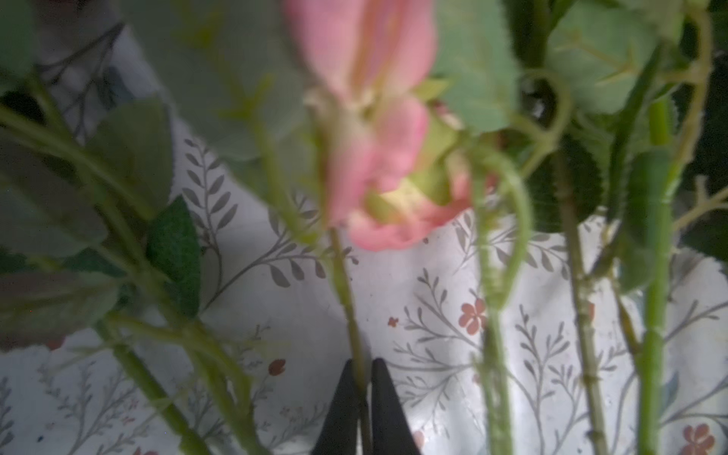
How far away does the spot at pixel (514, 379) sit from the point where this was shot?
roughly 10.3 centimetres
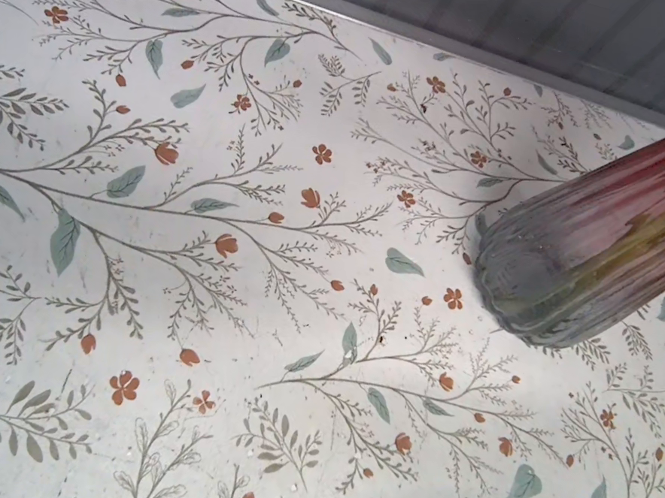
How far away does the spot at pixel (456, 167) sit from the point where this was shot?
roughly 43.9 centimetres
